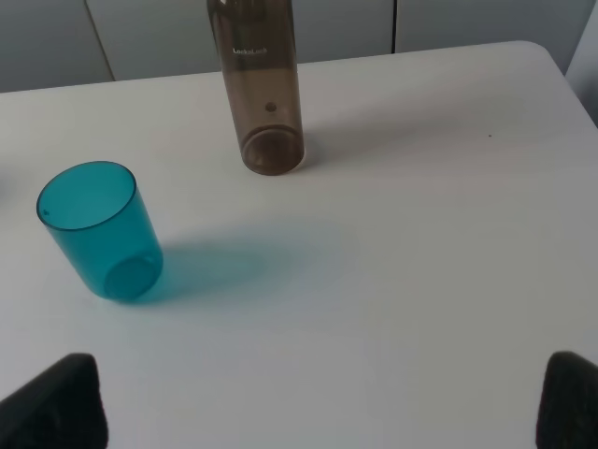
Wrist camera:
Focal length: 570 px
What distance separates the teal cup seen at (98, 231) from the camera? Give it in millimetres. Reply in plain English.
Relative to the camera, the teal cup seen at (98, 231) sits at a depth of 368 millimetres.

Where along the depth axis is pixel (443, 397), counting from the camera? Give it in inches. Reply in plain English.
From where the picture was taken, pixel (443, 397) is about 14.0 inches away.

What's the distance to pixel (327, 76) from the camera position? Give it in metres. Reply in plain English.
Pixel (327, 76) has a depth from the camera of 0.590 metres.

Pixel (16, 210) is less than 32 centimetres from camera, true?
no

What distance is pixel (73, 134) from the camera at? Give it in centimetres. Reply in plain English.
The camera sees pixel (73, 134) at a depth of 55.8 centimetres.

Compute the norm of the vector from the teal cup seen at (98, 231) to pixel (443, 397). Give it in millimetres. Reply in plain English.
The distance of the teal cup seen at (98, 231) from pixel (443, 397) is about 242 millimetres.

